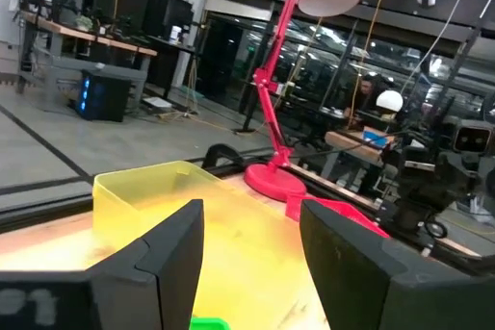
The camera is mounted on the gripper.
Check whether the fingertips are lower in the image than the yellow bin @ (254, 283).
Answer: No
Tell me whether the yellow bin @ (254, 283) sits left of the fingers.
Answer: No
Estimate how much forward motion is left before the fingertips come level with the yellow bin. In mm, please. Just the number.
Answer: 212
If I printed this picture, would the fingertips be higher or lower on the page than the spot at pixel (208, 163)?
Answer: Lower
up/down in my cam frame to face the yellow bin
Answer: down
